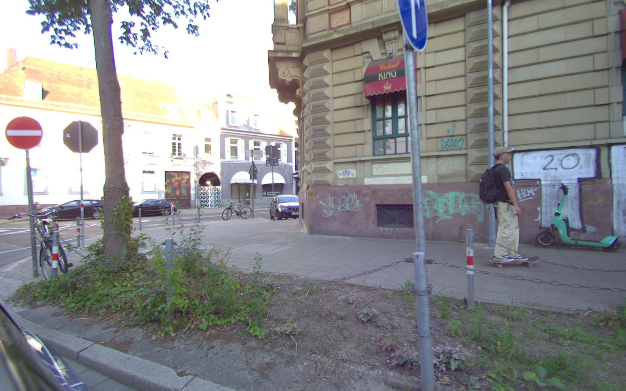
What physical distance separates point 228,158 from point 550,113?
32.1m

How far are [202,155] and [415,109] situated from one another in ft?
111

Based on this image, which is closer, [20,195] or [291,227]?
[291,227]

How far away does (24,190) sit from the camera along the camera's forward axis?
2486 centimetres

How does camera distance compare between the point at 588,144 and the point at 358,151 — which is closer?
the point at 588,144

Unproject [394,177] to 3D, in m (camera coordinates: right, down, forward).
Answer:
(2.08, -0.39, 7.86)

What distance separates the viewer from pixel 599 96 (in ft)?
20.0

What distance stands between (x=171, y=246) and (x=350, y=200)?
4.73 metres

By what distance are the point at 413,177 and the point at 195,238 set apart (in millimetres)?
6291

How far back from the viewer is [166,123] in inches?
1214

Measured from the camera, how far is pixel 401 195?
25.2 ft

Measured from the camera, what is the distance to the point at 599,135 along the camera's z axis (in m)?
6.13

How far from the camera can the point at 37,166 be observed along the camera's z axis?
83.1ft

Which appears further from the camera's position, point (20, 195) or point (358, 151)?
point (20, 195)

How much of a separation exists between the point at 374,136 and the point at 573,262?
15.5 feet

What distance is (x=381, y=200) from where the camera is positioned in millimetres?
7945

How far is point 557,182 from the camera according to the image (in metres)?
6.39

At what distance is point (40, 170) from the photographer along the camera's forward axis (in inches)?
1007

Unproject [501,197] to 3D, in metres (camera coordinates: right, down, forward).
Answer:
(2.98, 0.05, 5.02)

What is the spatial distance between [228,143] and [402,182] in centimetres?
3027

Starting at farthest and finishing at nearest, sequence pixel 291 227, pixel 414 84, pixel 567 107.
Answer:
pixel 291 227
pixel 567 107
pixel 414 84

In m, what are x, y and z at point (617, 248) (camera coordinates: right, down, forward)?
(5.40, 0.92, 5.69)

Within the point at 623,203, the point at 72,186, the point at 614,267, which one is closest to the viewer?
the point at 614,267
